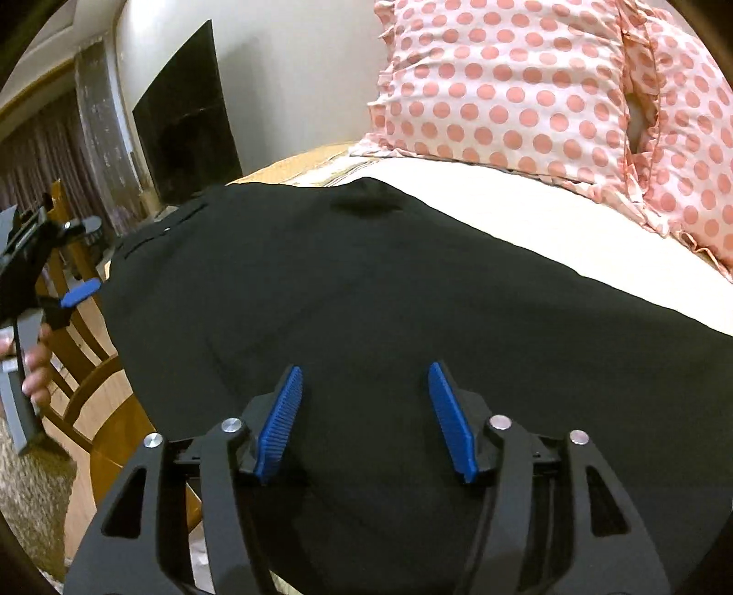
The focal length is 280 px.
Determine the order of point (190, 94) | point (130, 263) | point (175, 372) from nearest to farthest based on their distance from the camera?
1. point (175, 372)
2. point (130, 263)
3. point (190, 94)

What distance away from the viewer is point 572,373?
0.11 m

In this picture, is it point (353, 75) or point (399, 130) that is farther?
point (353, 75)

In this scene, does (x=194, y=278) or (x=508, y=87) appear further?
(x=508, y=87)

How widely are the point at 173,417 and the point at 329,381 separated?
0.09 meters

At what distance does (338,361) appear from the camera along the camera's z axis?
5.45 inches

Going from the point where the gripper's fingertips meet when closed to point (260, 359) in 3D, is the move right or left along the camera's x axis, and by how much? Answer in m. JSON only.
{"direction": "left", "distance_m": 0.056}

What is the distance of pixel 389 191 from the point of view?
0.25 meters

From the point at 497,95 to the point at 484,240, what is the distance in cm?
28.2

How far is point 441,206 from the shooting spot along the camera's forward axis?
26.2 cm

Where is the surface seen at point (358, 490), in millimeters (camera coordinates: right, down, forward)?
(-3, 73, 90)

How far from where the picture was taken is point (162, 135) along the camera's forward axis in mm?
819

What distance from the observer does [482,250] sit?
17.7 cm

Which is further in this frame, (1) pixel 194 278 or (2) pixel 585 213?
(2) pixel 585 213

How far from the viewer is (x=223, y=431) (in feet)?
0.23

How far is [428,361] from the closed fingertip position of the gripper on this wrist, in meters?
0.03

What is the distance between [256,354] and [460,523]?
0.414ft

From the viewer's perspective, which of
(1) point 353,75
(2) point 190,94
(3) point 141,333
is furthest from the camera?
(2) point 190,94

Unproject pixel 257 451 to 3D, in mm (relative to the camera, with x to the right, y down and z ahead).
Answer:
(-30, 43, 66)

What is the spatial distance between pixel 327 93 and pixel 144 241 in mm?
581

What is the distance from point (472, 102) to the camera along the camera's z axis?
1.024 feet

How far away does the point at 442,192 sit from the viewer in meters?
0.29

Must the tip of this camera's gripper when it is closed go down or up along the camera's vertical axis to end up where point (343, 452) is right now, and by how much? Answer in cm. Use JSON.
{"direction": "down", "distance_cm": 2.6}

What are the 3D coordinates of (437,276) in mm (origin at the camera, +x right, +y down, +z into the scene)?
(44, -13, 167)

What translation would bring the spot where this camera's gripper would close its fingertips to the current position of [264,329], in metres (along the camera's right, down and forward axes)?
(-0.059, -0.019, 0.024)

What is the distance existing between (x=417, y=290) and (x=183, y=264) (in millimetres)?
200

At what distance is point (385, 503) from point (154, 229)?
1.225ft
